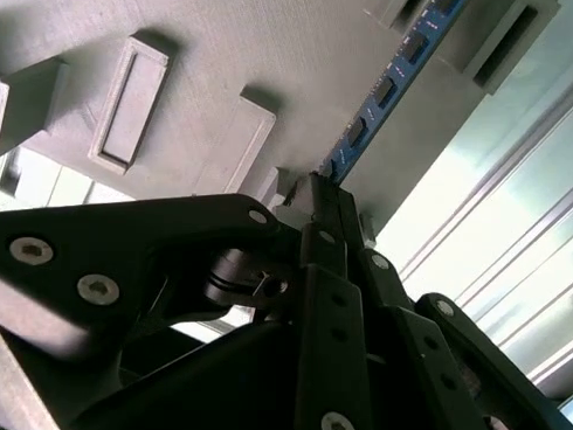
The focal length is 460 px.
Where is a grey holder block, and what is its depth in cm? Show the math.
Location: (139, 77)
Endpoints: (105, 166), (153, 40)
Span in the image = sqrt((153 - 105)**2 + (166 - 40)**2) = 135 px
Physical span ~ 5.8 cm
Depth = focal length * physical span / span in the image = 460 * 5.8 / 135 = 19.8 cm
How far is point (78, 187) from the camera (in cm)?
23.0
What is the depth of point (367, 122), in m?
0.16
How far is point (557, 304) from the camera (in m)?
0.26
